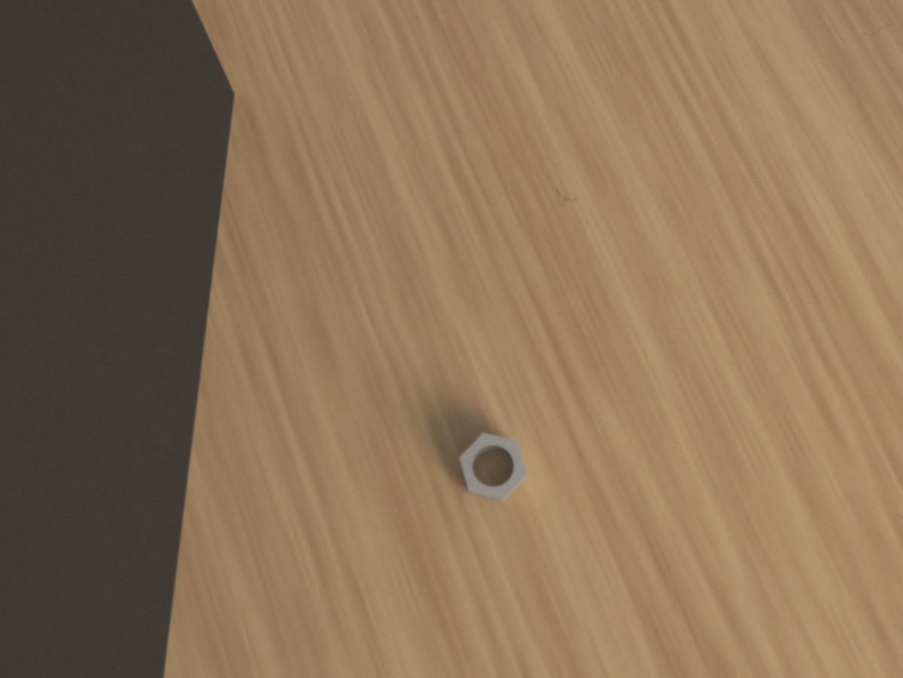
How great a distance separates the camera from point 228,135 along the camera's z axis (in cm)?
22.5

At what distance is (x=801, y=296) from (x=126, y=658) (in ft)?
0.53

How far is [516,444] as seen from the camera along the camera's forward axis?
7.74 inches

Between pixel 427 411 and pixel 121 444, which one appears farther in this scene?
pixel 427 411

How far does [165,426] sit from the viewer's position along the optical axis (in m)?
0.19

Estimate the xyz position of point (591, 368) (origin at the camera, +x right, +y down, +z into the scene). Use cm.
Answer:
(3.2, 0.7, 20.8)

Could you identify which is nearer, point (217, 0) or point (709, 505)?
point (709, 505)

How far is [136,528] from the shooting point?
0.17m

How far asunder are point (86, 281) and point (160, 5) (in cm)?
6.2

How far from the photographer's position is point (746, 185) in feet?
0.72

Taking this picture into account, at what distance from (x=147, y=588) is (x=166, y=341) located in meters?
0.05

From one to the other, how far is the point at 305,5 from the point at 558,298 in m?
0.10

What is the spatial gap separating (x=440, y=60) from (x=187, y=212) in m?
0.08

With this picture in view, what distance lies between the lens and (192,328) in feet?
0.66

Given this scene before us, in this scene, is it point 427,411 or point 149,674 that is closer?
point 149,674

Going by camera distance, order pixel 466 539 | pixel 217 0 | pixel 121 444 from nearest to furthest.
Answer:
pixel 121 444
pixel 466 539
pixel 217 0

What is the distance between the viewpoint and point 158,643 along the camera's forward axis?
0.19 meters

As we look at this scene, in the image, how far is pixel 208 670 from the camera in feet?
0.63

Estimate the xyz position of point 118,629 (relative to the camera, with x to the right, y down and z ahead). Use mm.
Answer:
(-60, 52, 165)

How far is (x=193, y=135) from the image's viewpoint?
7.81 inches

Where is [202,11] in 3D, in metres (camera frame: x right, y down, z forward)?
(-0.064, -0.084, 0.236)

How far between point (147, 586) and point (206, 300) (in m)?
0.07

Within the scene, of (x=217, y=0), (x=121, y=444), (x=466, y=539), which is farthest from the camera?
(x=217, y=0)
